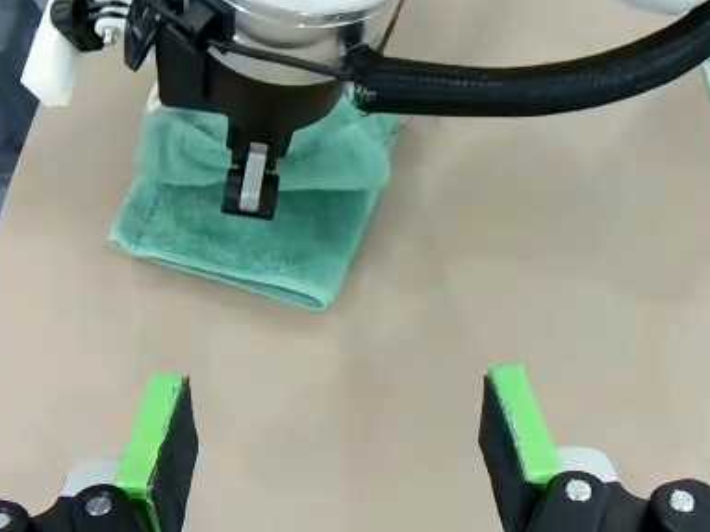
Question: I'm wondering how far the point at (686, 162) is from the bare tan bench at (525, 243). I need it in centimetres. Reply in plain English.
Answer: That's roughly 17.3cm.

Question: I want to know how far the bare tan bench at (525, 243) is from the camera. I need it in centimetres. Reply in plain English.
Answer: 48.0cm from the camera.

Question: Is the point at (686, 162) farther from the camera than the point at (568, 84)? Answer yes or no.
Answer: yes

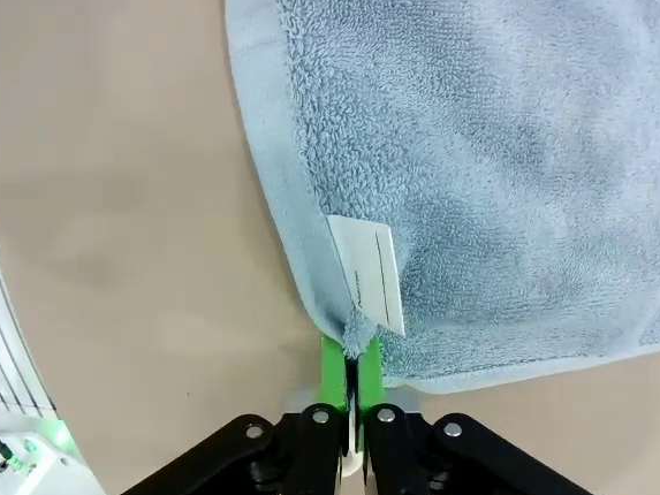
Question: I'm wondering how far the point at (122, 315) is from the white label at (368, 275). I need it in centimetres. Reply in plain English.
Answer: That's roughly 10.0cm.

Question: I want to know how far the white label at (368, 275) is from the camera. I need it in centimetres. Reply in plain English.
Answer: 13.4cm from the camera.

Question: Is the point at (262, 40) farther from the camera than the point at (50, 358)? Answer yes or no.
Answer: no

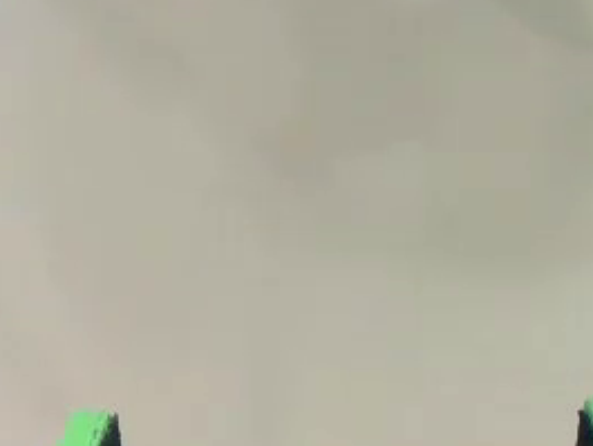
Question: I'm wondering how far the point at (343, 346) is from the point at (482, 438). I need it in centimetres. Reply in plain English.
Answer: That's roughly 10.0cm.

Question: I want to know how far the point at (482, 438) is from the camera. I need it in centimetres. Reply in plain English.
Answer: 45.9cm from the camera.

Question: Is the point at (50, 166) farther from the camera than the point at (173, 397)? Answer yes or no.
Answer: yes

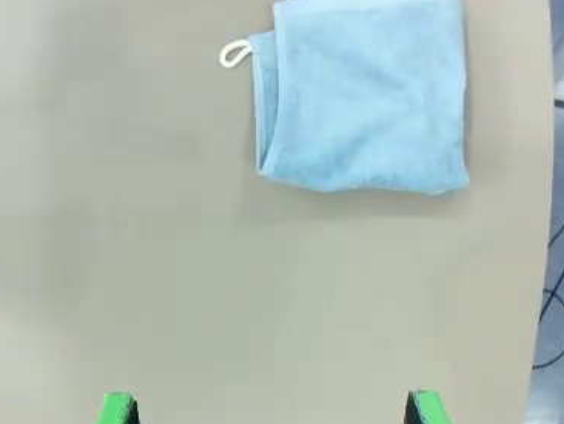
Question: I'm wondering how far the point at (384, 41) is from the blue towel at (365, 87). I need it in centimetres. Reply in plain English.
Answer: That's roughly 4.6cm.

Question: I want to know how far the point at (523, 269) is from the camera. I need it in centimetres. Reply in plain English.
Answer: 43.4cm from the camera.

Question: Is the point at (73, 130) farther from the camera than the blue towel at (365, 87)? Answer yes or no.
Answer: yes

